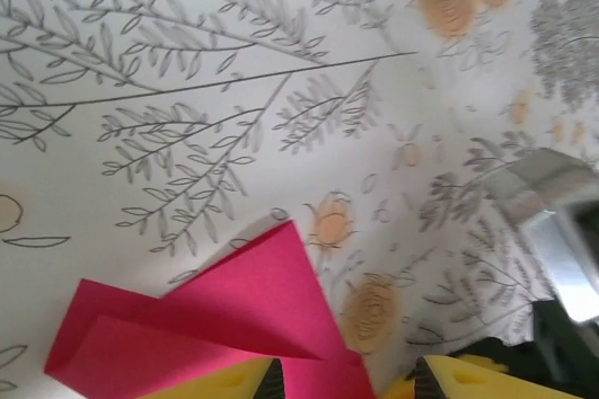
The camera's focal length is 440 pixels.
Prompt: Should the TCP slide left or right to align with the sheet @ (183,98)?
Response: Left.

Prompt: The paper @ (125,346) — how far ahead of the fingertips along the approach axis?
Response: ~13mm.

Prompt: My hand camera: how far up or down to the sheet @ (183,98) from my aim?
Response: 49mm up.

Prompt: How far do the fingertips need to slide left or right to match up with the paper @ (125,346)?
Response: 55mm left.

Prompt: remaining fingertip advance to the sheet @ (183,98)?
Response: ~49mm.

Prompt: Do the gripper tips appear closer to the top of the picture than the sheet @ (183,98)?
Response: No.

